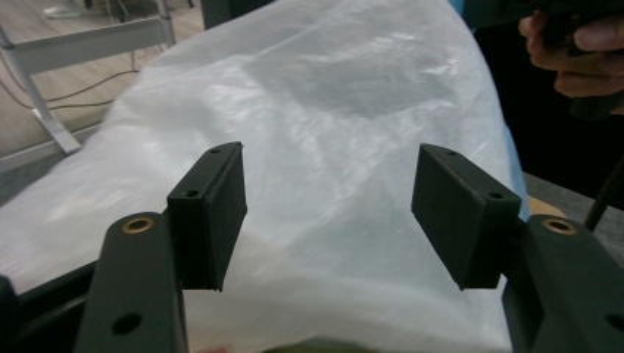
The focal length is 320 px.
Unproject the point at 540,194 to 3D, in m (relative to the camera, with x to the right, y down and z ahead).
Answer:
(1.076, 0.089, 1.476)

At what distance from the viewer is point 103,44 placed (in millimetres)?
1638

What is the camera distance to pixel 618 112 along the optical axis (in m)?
0.233

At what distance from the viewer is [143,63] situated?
2.151 meters

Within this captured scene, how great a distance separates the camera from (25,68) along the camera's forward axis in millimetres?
1441

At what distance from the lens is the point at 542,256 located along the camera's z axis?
62 millimetres

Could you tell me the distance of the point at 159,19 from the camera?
1788 millimetres

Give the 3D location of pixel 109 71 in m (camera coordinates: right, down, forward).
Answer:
(-1.323, -0.689, 2.084)

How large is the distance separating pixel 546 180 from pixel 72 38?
2.201m

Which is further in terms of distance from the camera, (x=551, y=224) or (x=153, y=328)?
(x=551, y=224)

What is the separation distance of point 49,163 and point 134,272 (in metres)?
1.760

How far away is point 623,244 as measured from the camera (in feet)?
4.223

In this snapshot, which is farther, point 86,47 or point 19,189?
point 86,47

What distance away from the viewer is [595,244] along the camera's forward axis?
6.7 centimetres

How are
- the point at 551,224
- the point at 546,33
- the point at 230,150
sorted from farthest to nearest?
the point at 546,33, the point at 230,150, the point at 551,224

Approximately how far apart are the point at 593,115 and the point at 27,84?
1.998 metres

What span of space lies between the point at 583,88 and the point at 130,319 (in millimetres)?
284
